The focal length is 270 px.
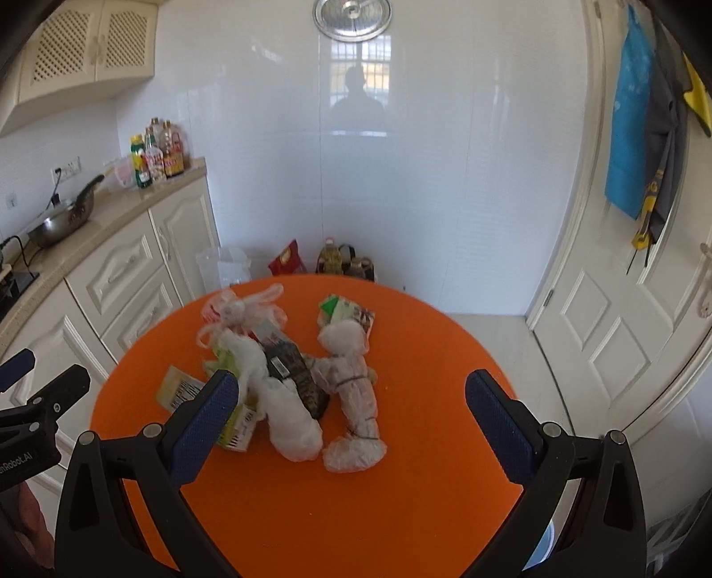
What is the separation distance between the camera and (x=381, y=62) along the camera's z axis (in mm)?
771

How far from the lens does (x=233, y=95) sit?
0.86m

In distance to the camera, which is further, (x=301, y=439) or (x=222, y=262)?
(x=222, y=262)

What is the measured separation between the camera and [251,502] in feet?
0.65

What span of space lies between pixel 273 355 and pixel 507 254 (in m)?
1.32

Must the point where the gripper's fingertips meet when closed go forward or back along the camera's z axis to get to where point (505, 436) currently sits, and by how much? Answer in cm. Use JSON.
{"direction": "back", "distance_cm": 5.4}

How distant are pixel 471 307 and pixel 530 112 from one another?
43.07 inches

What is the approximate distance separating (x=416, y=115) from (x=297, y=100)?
18.78 inches

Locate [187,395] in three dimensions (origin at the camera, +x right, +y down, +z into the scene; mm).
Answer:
(-172, 108, 242)

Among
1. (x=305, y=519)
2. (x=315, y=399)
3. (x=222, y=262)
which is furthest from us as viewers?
(x=222, y=262)

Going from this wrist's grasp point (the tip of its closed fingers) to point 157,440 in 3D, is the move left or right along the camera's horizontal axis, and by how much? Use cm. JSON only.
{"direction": "left", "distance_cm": 6.1}

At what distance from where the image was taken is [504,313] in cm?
146.6

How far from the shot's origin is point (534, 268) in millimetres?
1259

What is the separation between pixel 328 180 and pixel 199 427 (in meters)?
1.15

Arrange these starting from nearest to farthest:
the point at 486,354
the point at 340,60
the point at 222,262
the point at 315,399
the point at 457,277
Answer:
1. the point at 315,399
2. the point at 486,354
3. the point at 340,60
4. the point at 222,262
5. the point at 457,277

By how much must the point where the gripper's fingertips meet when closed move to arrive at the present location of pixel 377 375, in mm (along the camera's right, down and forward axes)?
(33, 61, 191)

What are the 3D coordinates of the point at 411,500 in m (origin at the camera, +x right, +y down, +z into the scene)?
(0.061, 0.202, 0.208)

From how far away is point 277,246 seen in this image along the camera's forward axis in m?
1.31

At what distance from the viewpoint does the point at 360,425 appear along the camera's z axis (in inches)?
10.05

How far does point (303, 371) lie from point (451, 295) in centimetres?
127.0

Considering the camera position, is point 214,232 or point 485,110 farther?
point 214,232

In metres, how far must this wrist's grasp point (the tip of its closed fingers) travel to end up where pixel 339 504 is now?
0.18

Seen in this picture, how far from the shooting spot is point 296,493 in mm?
212

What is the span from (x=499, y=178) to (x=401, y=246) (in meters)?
0.58

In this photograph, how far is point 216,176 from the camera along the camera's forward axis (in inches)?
43.04

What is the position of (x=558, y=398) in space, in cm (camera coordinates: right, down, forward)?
(103.8, 51.8, 99.4)

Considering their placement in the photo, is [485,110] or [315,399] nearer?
[315,399]
